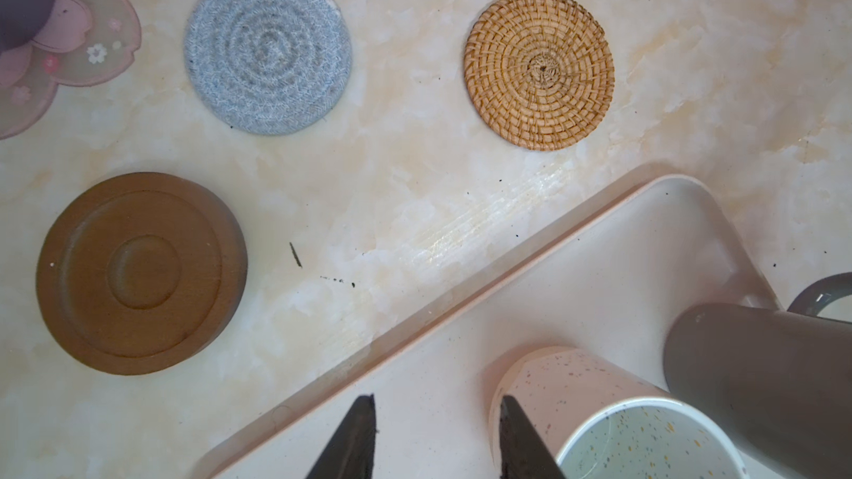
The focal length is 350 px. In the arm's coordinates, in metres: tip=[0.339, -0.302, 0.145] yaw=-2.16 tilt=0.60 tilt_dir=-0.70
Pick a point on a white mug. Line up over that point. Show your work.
White mug: pixel (568, 394)
Going straight down, the gripper lands at: (416, 325)
Offset right in the image ≈ 0.063 m
Offset up in the image ≈ -0.015 m
Image right, in the arm's axes = (cos(yaw), sin(yaw)) = (cos(-2.16), sin(-2.16)) = (-0.556, -0.831)
Image up, in the arm's axes = (-sin(yaw), cos(yaw)) = (0.831, -0.556)
Move = offset right * image right + offset up * image up = 0.063 * (-0.556, -0.831) + (-0.015) * (0.831, -0.556) = (-0.047, -0.044) m
Goal = tip + move = (0.339, -0.302) + (-0.047, -0.044) = (0.292, -0.346) m
Distance to move = sqrt((-0.047)^2 + (-0.044)^2) = 0.064 m
Lined up already (within 0.02 m)? 0.064 >= 0.02, so no
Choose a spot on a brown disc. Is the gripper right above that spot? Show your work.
Brown disc: pixel (139, 273)
Going straight down, the gripper lands at: (416, 325)
Offset right in the image ≈ -0.163 m
Offset up in the image ≈ 0.033 m
Image right, in the arm's axes = (cos(yaw), sin(yaw)) = (cos(-2.16), sin(-2.16)) = (-0.556, -0.831)
Image up, in the arm's axes = (-sin(yaw), cos(yaw)) = (0.831, -0.556)
Move = offset right * image right + offset up * image up = -0.163 * (-0.556, -0.831) + 0.033 * (0.831, -0.556) = (0.118, 0.117) m
Goal = tip + move = (0.339, -0.302) + (0.118, 0.117) = (0.457, -0.185) m
Distance to move = sqrt(0.118^2 + 0.117^2) = 0.166 m
Lined up (within 0.02 m)? 0.166 >= 0.02, so no
